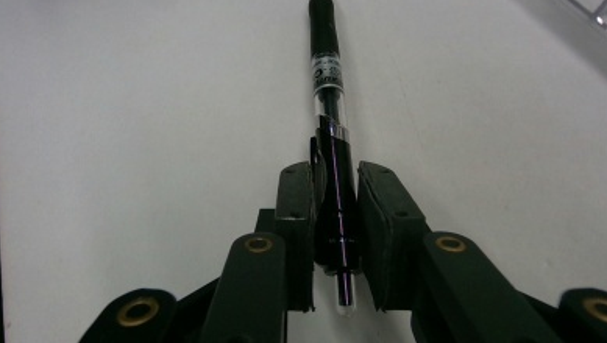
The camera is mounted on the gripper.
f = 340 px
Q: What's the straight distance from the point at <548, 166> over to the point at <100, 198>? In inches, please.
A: About 6.6 in.
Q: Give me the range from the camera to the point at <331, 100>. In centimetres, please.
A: 11.1 cm or so.
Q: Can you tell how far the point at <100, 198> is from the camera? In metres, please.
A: Around 0.130 m.
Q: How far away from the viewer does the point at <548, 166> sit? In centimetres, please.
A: Somewhere near 12.2 cm.
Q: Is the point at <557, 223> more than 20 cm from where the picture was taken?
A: no
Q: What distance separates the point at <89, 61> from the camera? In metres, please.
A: 0.160 m or so.
